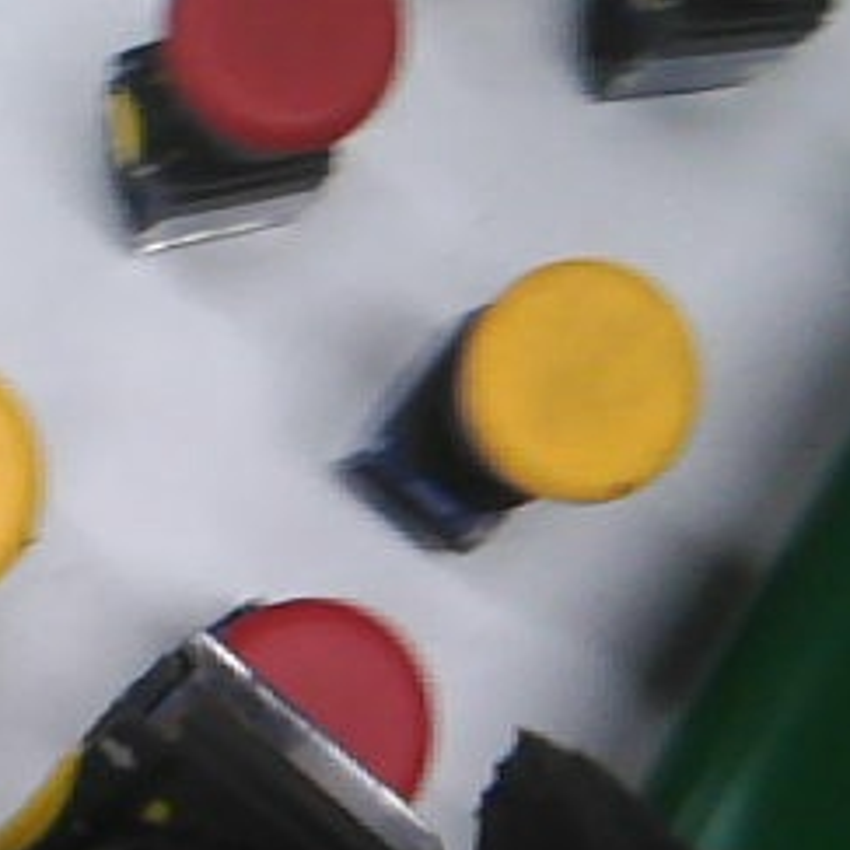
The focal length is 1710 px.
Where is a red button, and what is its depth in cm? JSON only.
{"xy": [281, 40], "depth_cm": 26.1}
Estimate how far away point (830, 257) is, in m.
0.357
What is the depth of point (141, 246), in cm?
32.5
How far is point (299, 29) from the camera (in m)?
0.261
